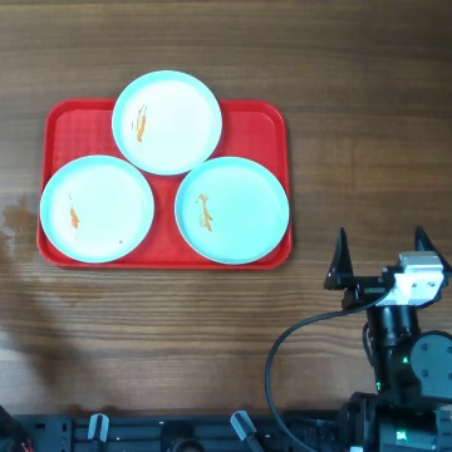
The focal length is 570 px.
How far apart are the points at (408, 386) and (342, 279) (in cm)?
14.0
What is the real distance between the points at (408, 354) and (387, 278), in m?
0.12
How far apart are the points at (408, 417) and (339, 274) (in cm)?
17.6
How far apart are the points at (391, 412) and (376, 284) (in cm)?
14.6
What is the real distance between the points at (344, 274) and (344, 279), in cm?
0.6
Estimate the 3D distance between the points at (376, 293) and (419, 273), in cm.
9.9
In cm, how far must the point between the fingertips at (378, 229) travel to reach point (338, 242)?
5.5
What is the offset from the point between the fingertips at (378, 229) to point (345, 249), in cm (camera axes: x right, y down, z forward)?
-5.2, 2.5, -2.8
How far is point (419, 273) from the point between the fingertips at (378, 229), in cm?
7.7
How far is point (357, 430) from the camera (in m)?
0.66
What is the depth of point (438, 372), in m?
0.58
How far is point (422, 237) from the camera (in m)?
0.72
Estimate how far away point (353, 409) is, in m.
0.71
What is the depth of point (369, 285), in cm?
68.6
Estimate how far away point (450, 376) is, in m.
0.58
